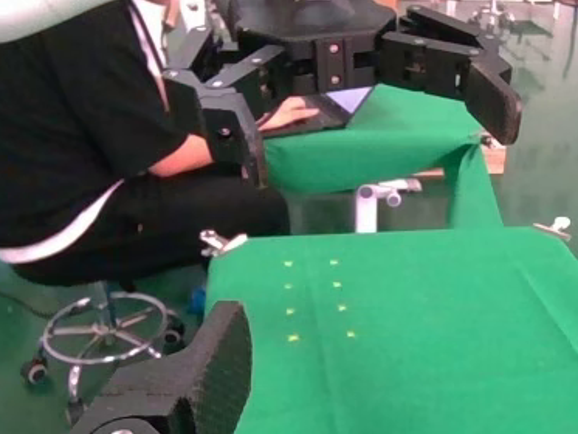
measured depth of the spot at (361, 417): 29 in
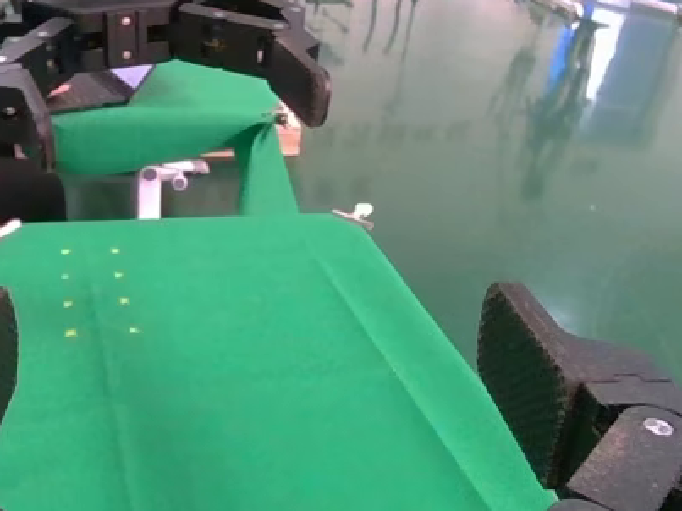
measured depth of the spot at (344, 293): 38 in
